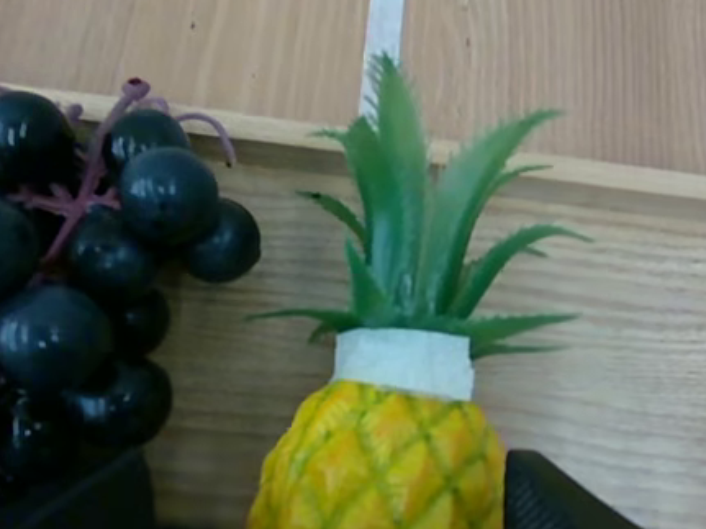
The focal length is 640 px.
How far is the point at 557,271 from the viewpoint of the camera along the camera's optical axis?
7.44 inches

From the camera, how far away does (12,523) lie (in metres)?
0.08

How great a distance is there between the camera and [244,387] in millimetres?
178

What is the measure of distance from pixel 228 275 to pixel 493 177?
0.224ft

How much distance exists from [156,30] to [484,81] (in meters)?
0.11

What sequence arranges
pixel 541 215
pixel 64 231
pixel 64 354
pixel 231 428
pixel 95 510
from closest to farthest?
pixel 95 510 < pixel 64 354 < pixel 64 231 < pixel 231 428 < pixel 541 215

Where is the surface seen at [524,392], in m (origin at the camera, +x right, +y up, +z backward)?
(0.049, -0.037, -0.177)

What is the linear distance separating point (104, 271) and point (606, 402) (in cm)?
13.7

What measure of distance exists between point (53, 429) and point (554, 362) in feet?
0.43

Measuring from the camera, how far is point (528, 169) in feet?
0.60

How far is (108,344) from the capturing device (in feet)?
0.44

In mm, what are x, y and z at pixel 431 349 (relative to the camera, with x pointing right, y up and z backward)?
(16, -17, -128)

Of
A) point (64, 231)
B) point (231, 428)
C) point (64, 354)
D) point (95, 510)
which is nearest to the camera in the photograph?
point (95, 510)

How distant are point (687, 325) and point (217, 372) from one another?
13.9 centimetres

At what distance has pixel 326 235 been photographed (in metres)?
0.19

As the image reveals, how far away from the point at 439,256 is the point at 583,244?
76 mm

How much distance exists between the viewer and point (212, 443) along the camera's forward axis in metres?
0.17

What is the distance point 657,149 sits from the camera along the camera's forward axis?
0.698 ft

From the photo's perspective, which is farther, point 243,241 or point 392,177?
point 243,241

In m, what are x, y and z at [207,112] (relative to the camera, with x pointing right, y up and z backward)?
(-0.042, 0.044, -0.189)

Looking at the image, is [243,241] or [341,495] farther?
[243,241]

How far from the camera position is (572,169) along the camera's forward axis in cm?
18.4
